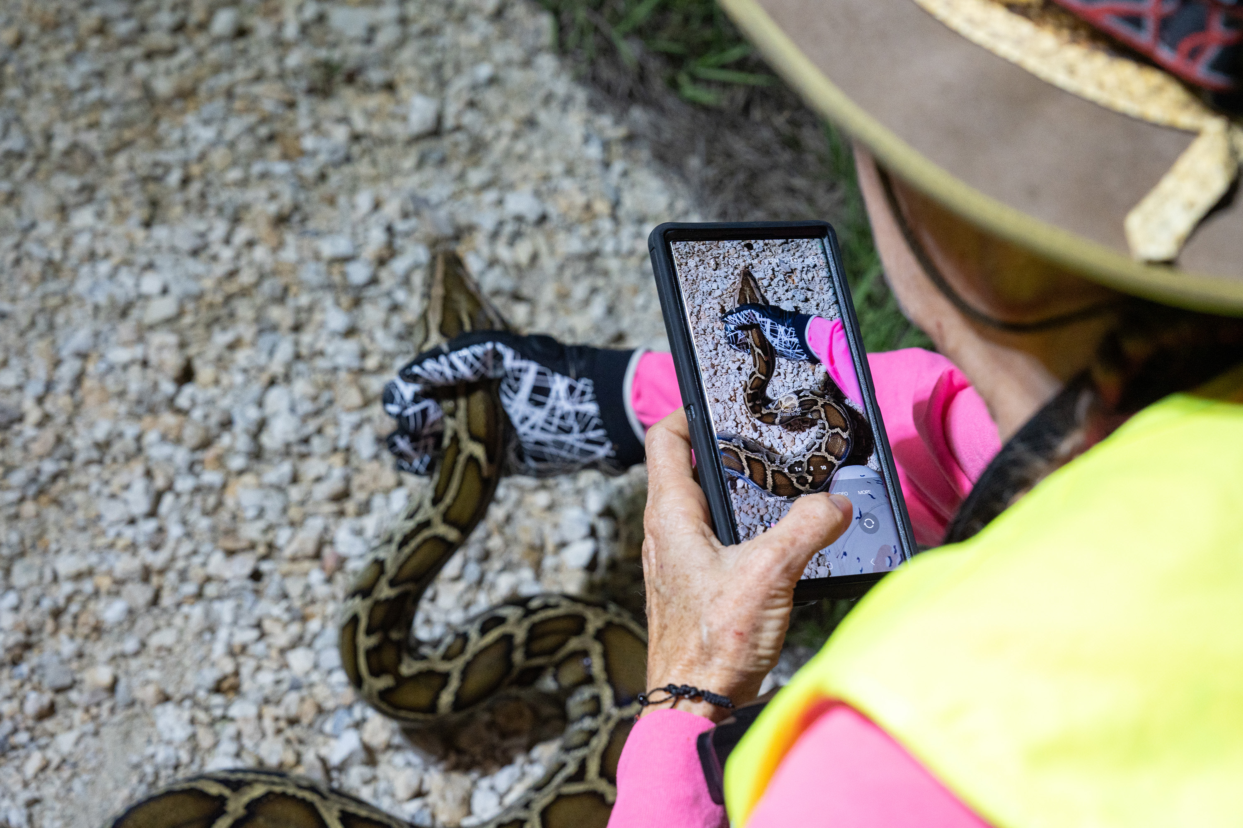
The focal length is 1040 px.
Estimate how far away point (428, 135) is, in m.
0.82
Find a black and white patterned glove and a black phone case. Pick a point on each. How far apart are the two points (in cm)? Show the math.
Black and white patterned glove: at (531, 398), depth: about 66.6 cm
Black phone case: at (700, 404), depth: about 43.5 cm
Offset across the image: about 9.1 cm
Depth offset = 66.6 - 43.5 = 23.1 cm
Straight-line distance = sqrt(offset across the image^2 + depth offset^2) = sqrt(9.1^2 + 23.1^2) = 24.8 cm
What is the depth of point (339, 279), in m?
0.77
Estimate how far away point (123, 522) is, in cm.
69.0
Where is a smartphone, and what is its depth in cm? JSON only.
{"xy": [778, 396], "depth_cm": 44.8}
